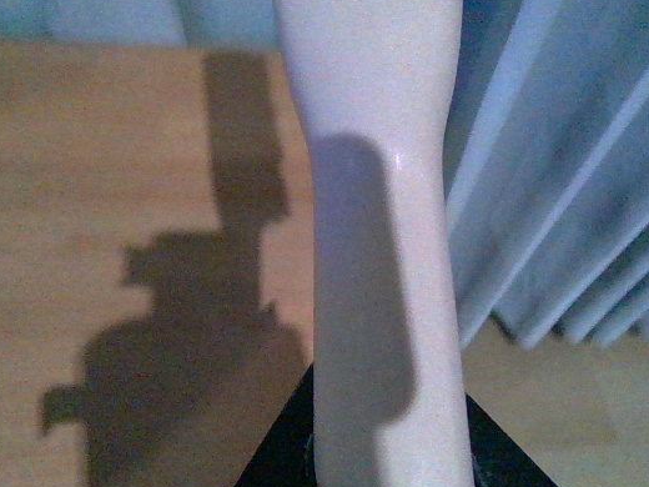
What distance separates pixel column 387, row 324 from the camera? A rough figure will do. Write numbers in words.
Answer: seven centimetres
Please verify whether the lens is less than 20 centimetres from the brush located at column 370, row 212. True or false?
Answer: true
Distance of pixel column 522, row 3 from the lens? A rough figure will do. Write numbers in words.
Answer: thirty-seven centimetres
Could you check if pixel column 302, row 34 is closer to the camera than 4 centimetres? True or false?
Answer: false
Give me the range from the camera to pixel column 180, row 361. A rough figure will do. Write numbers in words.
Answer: twenty-nine centimetres
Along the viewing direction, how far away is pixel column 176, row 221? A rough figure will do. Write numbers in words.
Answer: thirty-six centimetres
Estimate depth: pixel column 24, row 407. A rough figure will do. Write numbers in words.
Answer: twenty-seven centimetres
